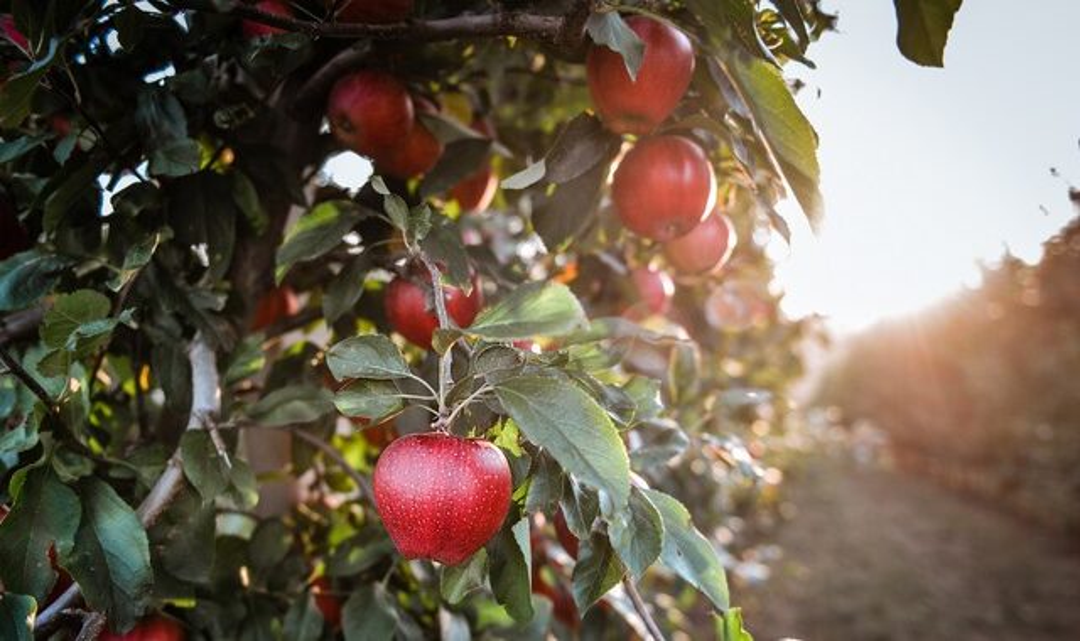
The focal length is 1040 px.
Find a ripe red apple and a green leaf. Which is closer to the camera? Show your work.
Ripe red apple: pixel (441, 495), depth ~ 52.6 cm
Green leaf: pixel (783, 129), depth ~ 60.0 cm
Compare the depths: 52.6 < 60.0
Answer: ripe red apple
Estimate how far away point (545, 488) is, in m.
0.56
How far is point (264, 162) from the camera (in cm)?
72.3
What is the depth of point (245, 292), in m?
0.76
